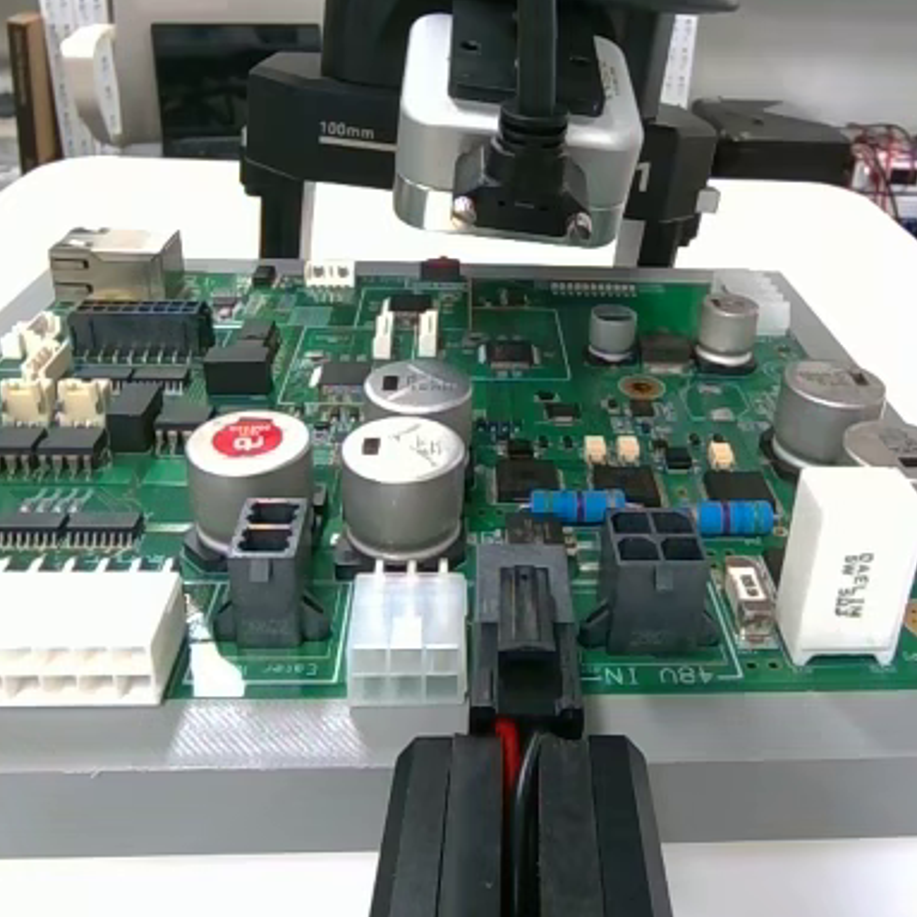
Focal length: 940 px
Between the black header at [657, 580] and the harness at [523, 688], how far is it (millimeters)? roughly 22 millimeters
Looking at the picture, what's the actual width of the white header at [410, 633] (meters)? I'd say 0.014 meters.
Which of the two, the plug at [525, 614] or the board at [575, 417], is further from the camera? The more distant is the board.
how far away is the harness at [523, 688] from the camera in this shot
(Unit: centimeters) It's roughly 10.6 centimeters from the lens.
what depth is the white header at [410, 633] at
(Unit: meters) Roughly 0.111 meters.
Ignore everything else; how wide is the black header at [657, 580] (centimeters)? Just about 1.4 centimeters.
